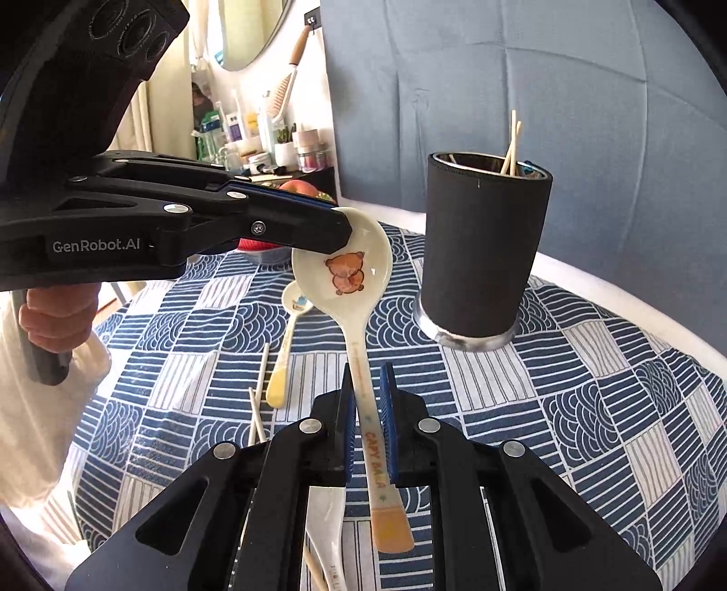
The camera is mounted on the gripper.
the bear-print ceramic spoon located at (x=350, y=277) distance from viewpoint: 4.6 in
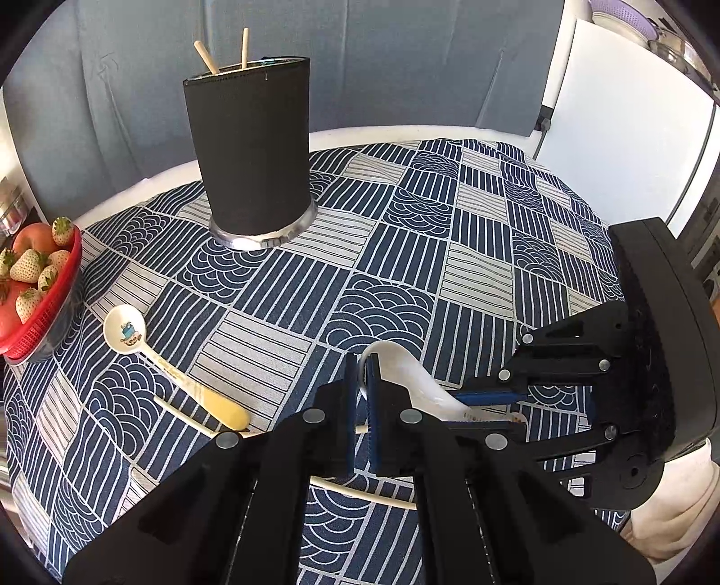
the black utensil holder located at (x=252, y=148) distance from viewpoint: 6.9 in
